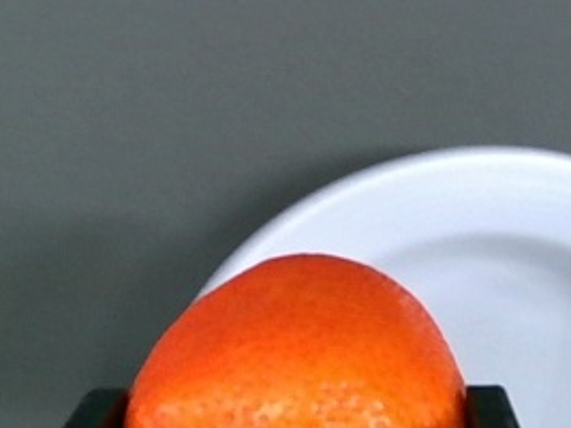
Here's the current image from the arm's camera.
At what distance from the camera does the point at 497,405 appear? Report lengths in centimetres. 14.6 centimetres.
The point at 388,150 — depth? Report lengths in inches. 11.4 inches.
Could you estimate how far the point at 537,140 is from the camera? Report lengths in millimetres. 289 millimetres.
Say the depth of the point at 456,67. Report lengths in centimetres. 28.0 centimetres.
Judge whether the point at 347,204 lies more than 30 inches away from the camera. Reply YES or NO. NO.
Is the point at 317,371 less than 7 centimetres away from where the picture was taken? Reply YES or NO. NO.
